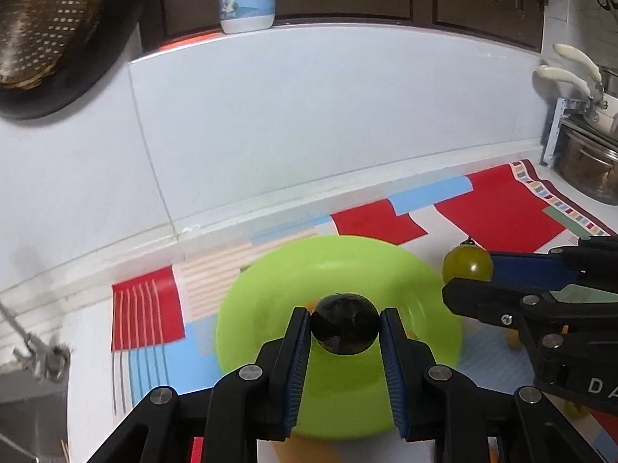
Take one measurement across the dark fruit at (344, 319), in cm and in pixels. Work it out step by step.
Physical span ≈ 2.4 cm
Edges: (344, 293), (344, 354)
Span in the image = 354 - 293 = 61 px
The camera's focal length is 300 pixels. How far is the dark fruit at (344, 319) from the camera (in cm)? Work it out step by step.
Depth = focal length · physical span / span in the image = 300 · 2.4 / 61 = 11.8 cm
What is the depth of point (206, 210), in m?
0.319
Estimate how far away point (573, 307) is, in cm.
8.5
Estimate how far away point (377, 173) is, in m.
0.400
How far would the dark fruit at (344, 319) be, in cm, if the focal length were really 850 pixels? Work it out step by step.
Depth = focal length · physical span / span in the image = 850 · 2.4 / 61 = 33.4 cm
